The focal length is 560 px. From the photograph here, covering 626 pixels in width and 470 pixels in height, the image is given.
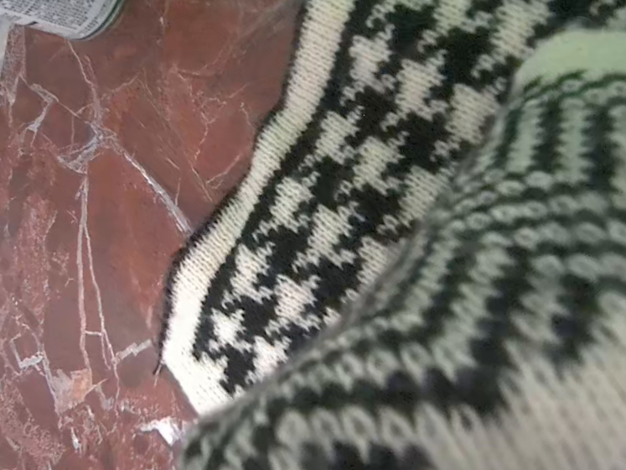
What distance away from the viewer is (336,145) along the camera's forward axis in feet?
0.632

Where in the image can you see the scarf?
(566,276)

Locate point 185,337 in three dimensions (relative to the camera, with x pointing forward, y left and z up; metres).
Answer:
(0.224, 0.052, -0.037)

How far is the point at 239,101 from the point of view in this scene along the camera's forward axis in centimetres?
21.9

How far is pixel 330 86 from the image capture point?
0.192 m

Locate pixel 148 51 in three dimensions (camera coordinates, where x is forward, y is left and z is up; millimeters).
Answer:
(245, 76, 79)

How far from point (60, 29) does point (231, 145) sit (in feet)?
0.362

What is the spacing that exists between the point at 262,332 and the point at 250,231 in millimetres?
34

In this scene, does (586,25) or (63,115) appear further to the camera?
(63,115)

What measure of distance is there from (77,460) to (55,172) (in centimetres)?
13.5

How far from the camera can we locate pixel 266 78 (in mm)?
213

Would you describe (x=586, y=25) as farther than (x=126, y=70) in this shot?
No

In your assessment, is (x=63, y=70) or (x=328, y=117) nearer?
(x=328, y=117)

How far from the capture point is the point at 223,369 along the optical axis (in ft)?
0.720

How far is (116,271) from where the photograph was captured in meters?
0.258

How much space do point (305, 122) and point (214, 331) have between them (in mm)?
82

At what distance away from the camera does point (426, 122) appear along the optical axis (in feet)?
0.584

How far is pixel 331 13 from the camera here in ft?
0.614
